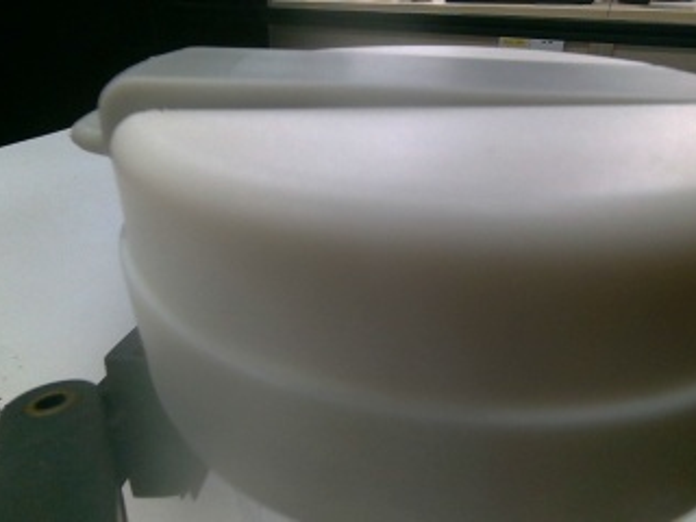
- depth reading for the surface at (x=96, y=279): 28cm.
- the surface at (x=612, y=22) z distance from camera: 116cm.
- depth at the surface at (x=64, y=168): 45cm.
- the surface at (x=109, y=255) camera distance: 31cm.
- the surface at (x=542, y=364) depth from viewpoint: 6cm.
